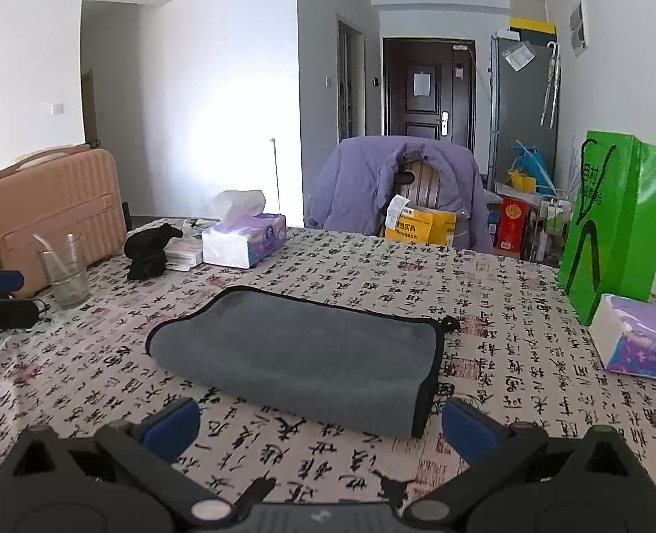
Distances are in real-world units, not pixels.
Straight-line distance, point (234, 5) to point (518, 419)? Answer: 3.478 metres
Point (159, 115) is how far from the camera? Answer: 3.314 metres
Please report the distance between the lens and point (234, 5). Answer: 2.572 metres
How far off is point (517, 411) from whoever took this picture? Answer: 0.299 metres
